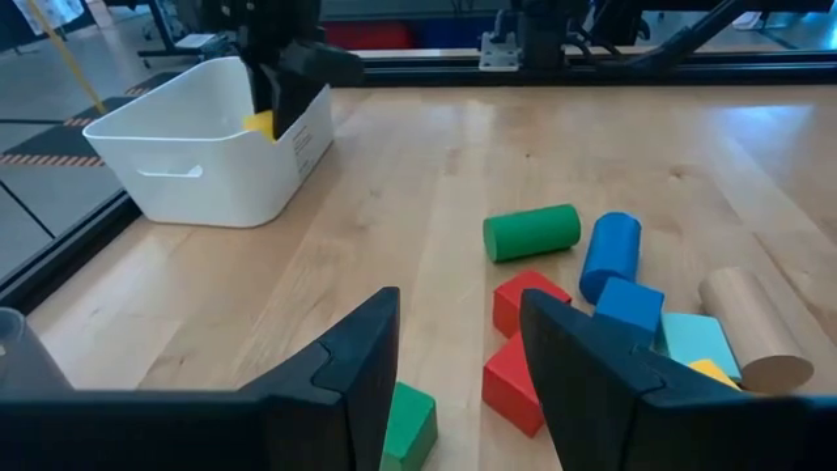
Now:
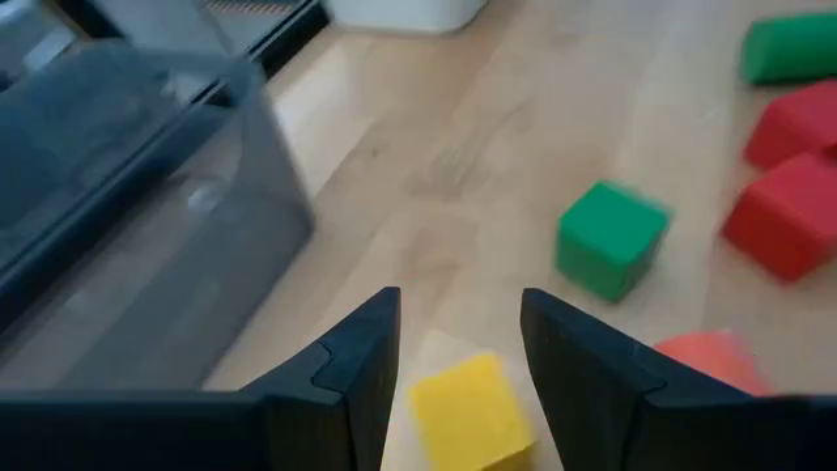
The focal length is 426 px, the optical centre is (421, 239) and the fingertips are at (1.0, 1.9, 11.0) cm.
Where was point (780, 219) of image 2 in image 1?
[510, 390]
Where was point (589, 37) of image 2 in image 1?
[380, 226]
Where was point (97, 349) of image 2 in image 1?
out of view
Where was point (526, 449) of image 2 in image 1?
out of view
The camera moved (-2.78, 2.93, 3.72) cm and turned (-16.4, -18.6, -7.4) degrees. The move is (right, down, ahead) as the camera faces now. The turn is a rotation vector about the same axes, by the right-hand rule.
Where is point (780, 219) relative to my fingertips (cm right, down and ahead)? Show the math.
Same point in image 1: (510, 390)
Lens distortion: small
Corrected for the turn = (510, 390) rotated by (16.4, 18.6, 7.4) degrees = (645, 291)
Shift in x = 645 - 780 = -135 px
Pixels from centre = 645 - 421 = 224 px
Depth = (focal length · move right - pixels from centre · move ahead) / shift = (426 · (-2.78) - 224 · 3.72) / (-135) = (-1184.28 - 833.28) / (-135) = -2017.56 / (-135) = 14.9 cm
Right of the camera = (x - centre x) · depth / focal length = (780 - 421) · 14.9 / 426 = 12.6 cm
Down from the camera = (y - centre y) · depth / focal length = (219 - 239) · 14.9 / 426 = -0.7 cm
Offset = (right, down, depth) - fingertips = (12.6, -0.7, 14.9) - (1.0, 1.9, 11.0) = (11.6, -2.6, 3.9) cm
Between the fingers? no
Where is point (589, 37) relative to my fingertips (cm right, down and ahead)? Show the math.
Same point in image 1: (380, 226)
Lens distortion: small
Corrected for the turn = (380, 226) rotated by (16.4, 18.6, 7.4) degrees = (533, 101)
Shift in y = 101 - 37 = 64 px
Pixels from centre = 101 - 239 = -138 px
Depth = (focal length · move down - pixels from centre · move ahead) / shift = (426 · 2.93 - (-138) · 3.72) / 64 = (1248.18 - (-513.36)) / 64 = 1761.54 / 64 = 27.5 cm
Right of the camera ≈ 10.9 cm
Down from the camera ≈ -13.2 cm
Offset = (right, down, depth) - fingertips = (10.9, -13.2, 27.5) - (1.0, 1.9, 11.0) = (9.9, -15.1, 16.5) cm
Between the fingers? no
